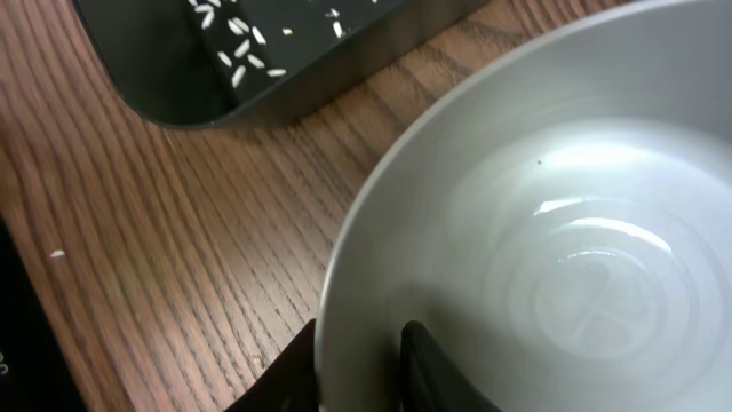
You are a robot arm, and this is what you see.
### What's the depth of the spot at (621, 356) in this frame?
Roughly 9.6cm.

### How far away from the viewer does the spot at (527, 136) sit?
I'd estimate 8.9cm.

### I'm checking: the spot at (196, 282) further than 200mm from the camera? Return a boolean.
False

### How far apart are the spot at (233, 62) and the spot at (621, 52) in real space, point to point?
I get 11.2cm.

